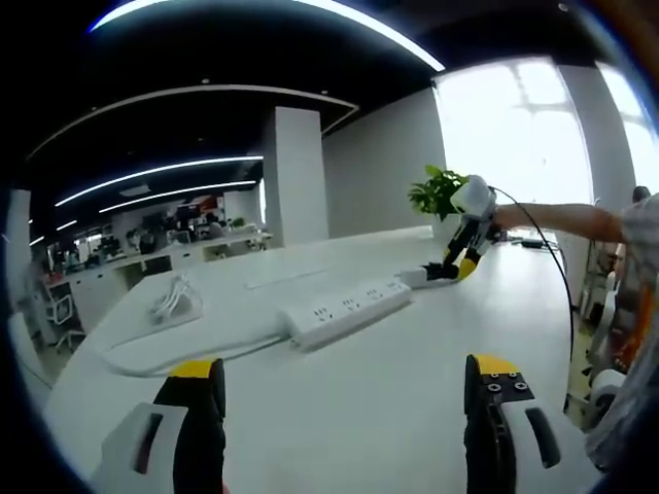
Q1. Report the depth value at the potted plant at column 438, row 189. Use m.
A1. 0.91 m.

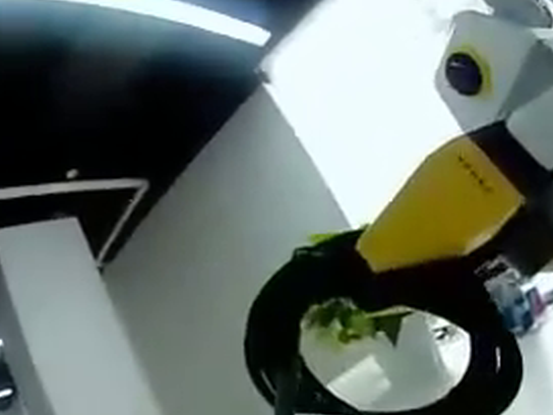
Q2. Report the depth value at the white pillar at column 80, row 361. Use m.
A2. 2.60 m.

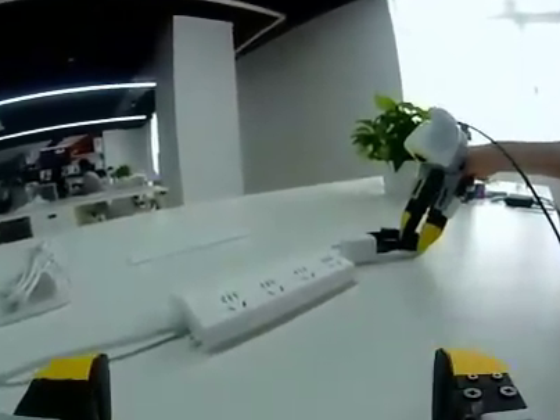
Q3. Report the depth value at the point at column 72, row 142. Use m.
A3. 3.89 m.

